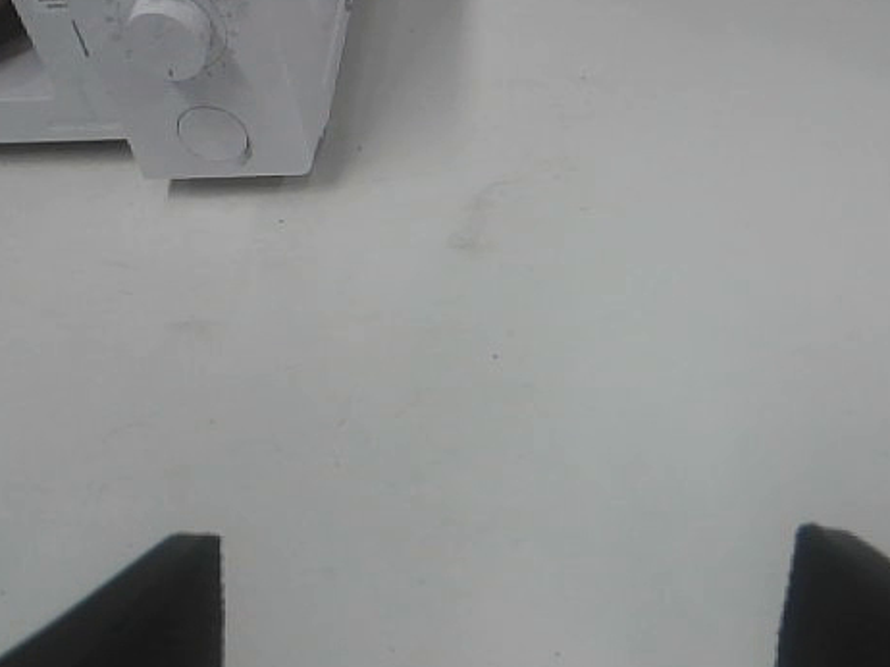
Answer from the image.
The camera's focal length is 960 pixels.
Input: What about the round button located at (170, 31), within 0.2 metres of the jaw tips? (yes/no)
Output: no
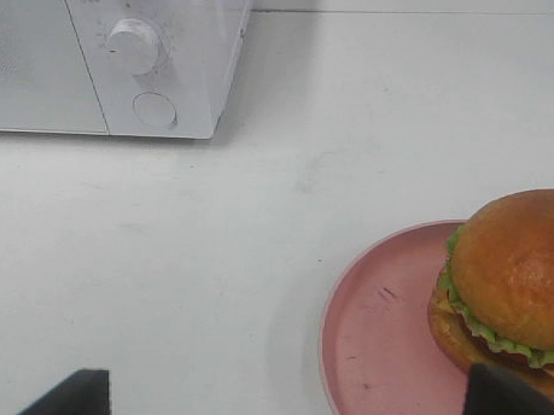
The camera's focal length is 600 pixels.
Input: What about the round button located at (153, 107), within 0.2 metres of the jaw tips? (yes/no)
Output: no
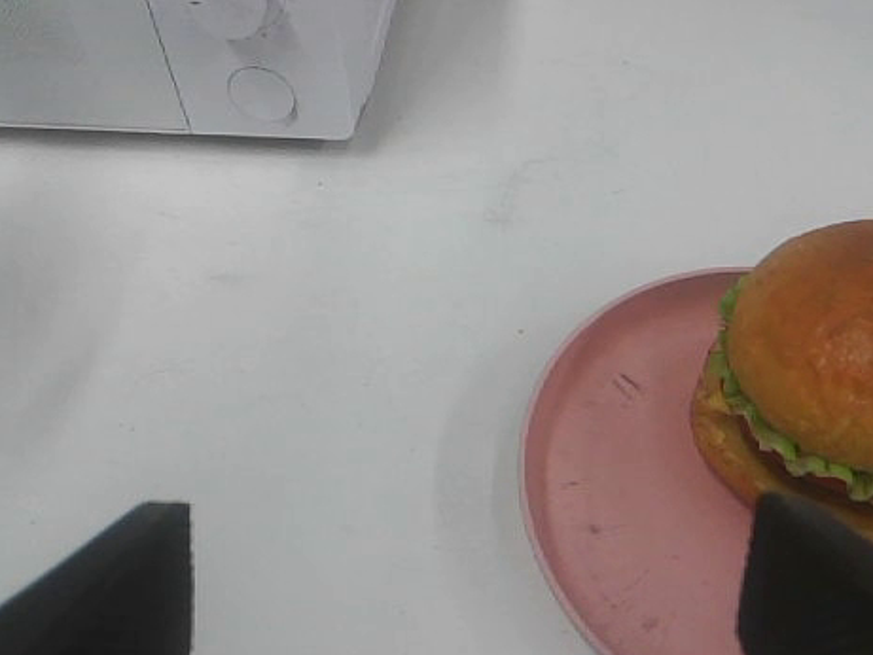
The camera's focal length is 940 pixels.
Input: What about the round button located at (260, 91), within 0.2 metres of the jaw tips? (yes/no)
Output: no
